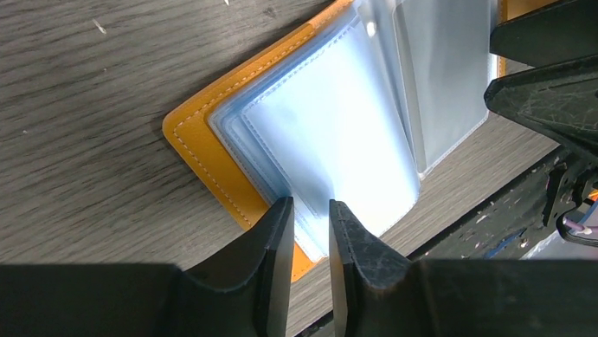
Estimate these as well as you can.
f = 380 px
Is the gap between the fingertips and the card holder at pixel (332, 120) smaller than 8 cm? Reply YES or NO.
YES
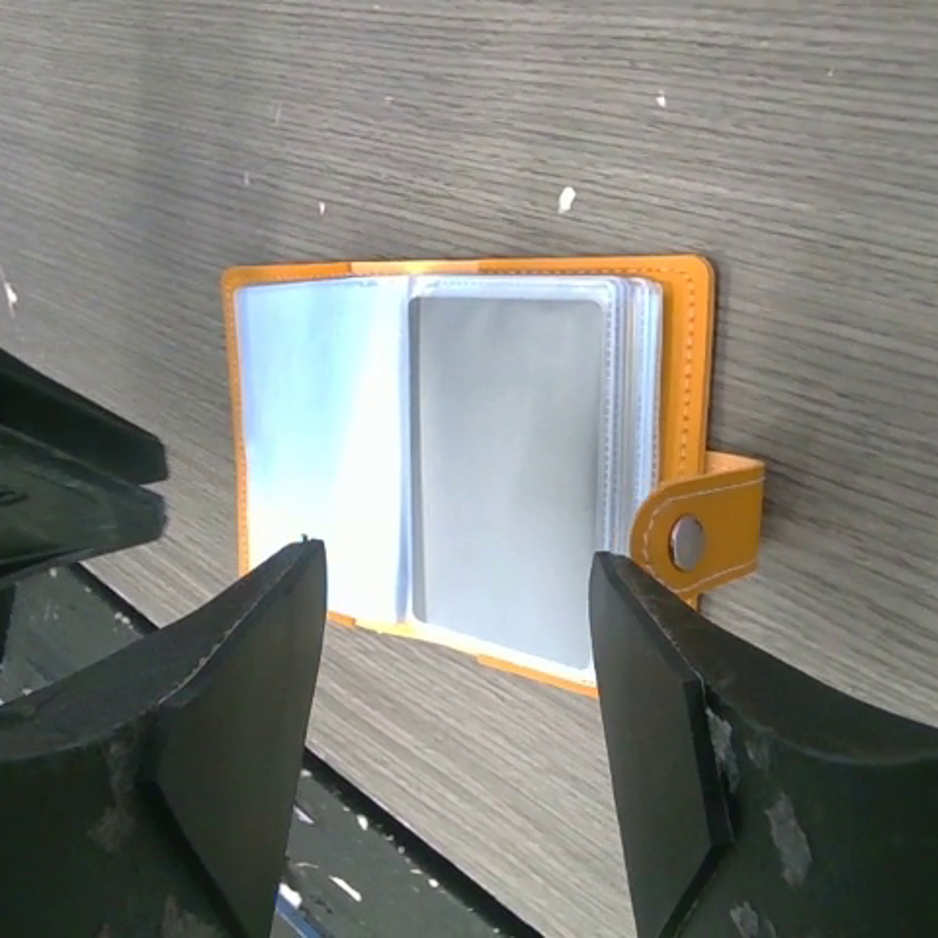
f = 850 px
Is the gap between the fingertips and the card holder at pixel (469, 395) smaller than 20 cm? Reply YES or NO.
YES
